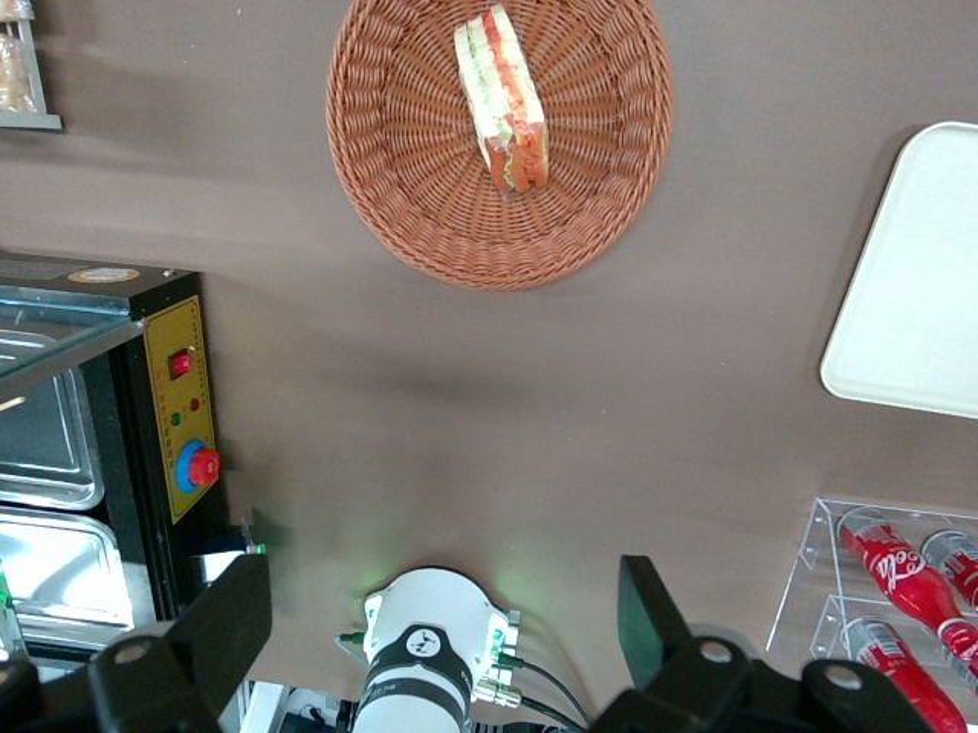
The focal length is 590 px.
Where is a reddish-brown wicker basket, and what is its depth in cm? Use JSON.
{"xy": [396, 184], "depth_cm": 56.1}
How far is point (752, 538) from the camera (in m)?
0.695
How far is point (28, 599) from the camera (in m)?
0.676
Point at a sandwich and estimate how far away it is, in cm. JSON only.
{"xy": [500, 95], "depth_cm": 44.4}
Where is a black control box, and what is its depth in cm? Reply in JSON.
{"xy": [170, 397], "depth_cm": 59.6}
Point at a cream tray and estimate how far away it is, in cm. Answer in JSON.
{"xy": [917, 292], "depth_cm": 57.1}
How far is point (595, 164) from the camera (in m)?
0.546
